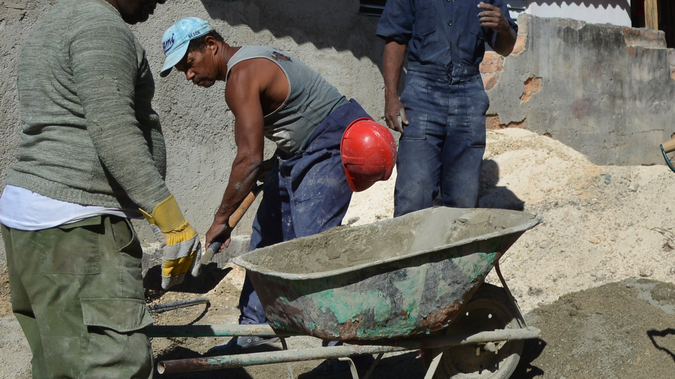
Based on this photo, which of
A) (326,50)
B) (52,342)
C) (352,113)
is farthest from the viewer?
(326,50)

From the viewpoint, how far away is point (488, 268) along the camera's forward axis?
3.76 metres

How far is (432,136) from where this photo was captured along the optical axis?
16.6ft

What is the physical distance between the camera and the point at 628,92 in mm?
9651

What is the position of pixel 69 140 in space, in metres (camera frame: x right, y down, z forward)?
(-0.79, -0.15, 3.13)

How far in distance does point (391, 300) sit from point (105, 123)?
119cm

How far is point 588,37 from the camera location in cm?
921

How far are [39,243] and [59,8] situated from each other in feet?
2.34

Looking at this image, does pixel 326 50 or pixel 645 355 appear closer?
pixel 645 355

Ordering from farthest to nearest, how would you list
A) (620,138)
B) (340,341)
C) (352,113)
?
(620,138), (352,113), (340,341)

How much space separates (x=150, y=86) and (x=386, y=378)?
2113 mm

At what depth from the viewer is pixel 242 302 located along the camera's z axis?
4.43 m

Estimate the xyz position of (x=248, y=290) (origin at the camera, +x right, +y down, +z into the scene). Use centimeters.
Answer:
(-37, 44, 445)

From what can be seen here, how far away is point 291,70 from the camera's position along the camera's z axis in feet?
14.7

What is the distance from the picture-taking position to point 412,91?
5112 mm

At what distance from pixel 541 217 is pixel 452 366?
0.74m

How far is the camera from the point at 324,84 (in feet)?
15.0

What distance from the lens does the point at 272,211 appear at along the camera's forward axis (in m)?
4.83

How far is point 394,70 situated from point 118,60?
2414 millimetres

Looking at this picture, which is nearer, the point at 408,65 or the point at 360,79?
the point at 408,65

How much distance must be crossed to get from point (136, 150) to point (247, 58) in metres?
1.36

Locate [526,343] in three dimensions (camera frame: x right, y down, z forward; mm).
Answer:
(868, 706, 4460)
